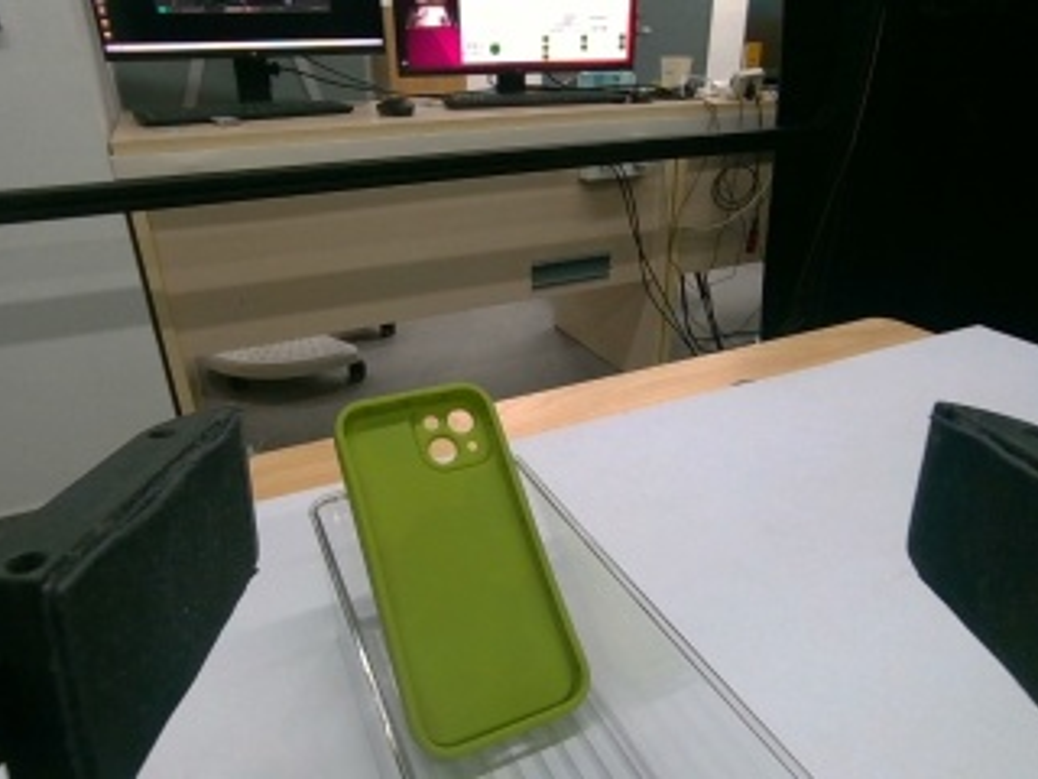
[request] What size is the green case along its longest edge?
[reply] Approx. 0.151 metres
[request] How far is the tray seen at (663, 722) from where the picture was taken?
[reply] Approx. 0.290 metres
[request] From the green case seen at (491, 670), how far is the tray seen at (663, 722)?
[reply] Approx. 0.075 metres
